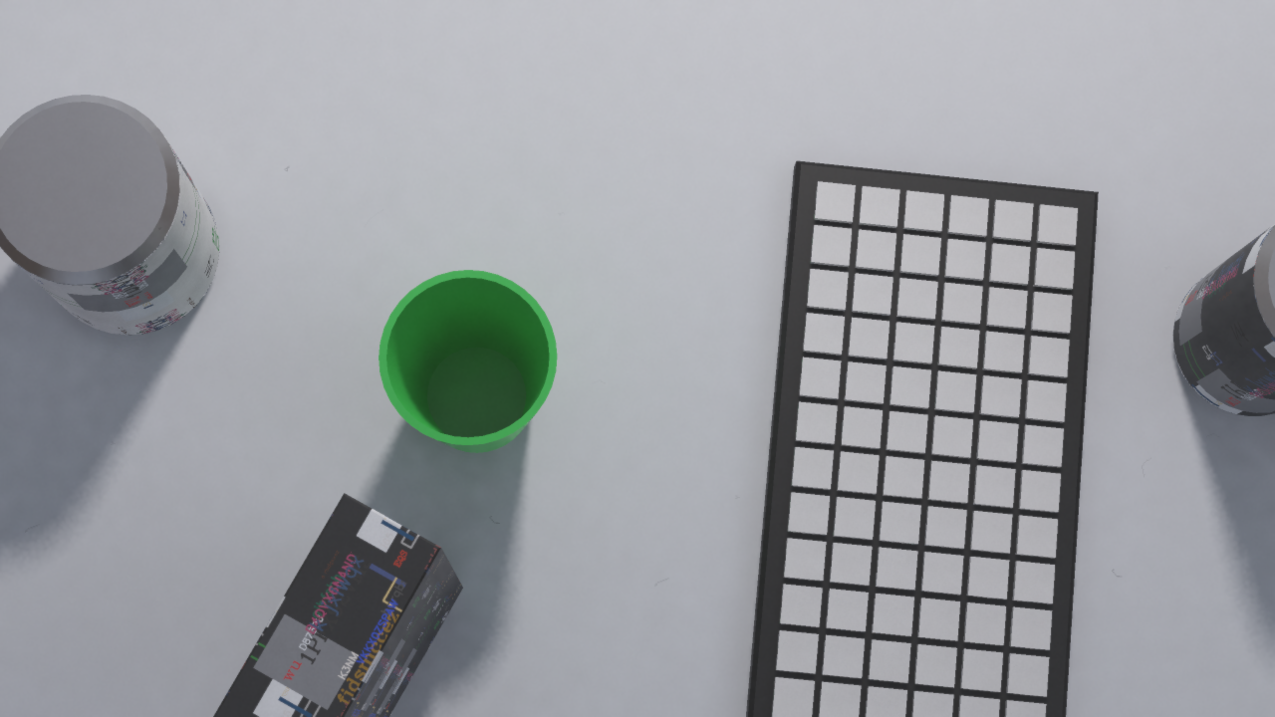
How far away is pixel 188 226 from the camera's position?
2.871ft

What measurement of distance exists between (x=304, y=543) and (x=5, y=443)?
13.2 centimetres

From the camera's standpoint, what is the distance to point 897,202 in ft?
3.118

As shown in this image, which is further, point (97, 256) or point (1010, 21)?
point (1010, 21)

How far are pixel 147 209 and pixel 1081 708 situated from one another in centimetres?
42.9

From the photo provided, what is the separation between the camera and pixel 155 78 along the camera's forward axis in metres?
0.966

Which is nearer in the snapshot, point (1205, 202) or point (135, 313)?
point (135, 313)

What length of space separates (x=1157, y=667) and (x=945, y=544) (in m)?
0.105

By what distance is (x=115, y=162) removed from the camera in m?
0.846

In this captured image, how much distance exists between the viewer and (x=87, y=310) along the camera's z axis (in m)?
0.892

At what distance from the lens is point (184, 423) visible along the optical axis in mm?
940

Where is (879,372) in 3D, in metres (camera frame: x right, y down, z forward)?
(0.101, 0.006, 0.937)

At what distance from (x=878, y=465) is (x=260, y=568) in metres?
0.259

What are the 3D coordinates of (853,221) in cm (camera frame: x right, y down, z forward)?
(9.1, -5.8, 95.1)

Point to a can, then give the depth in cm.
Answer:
(105, 214), 84.3 cm

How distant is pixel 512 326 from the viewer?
90.0cm

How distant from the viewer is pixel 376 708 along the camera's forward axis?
33.10 inches

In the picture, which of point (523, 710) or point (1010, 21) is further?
point (1010, 21)
